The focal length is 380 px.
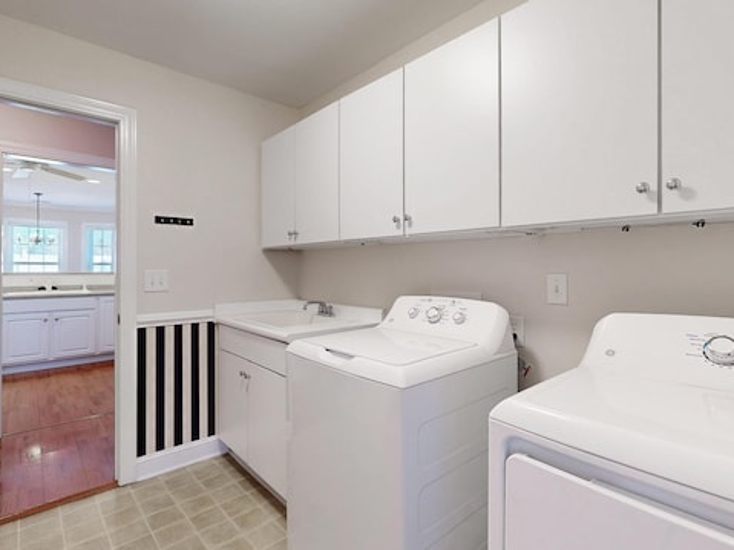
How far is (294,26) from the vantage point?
1858 mm

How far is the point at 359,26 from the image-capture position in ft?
6.14

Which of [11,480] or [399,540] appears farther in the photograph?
[11,480]

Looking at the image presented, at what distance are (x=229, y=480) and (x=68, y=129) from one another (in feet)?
9.35

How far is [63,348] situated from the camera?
429cm

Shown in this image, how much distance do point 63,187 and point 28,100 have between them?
165 inches

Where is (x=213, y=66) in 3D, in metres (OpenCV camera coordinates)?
(-0.91, -1.23, 2.20)

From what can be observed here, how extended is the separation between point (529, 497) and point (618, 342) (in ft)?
1.99

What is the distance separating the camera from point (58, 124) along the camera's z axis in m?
2.76

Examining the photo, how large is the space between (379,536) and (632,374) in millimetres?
843

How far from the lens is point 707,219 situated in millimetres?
1169

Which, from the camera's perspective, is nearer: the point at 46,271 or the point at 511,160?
the point at 511,160

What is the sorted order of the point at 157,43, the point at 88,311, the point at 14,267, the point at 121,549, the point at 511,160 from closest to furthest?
1. the point at 511,160
2. the point at 121,549
3. the point at 157,43
4. the point at 88,311
5. the point at 14,267

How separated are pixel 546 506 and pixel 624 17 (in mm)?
1219

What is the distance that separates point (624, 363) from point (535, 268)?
55 cm

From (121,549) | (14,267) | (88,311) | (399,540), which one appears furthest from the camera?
(14,267)

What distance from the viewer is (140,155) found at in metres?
2.09

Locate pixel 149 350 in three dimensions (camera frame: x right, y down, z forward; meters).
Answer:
(-1.26, 0.43, 2.12)

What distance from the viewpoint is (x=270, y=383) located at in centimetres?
181

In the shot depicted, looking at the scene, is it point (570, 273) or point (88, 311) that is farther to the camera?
point (88, 311)

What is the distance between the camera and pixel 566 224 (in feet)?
4.13

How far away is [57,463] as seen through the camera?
2213mm

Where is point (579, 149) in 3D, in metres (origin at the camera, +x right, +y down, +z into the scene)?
(0.61, -0.36, 1.15)
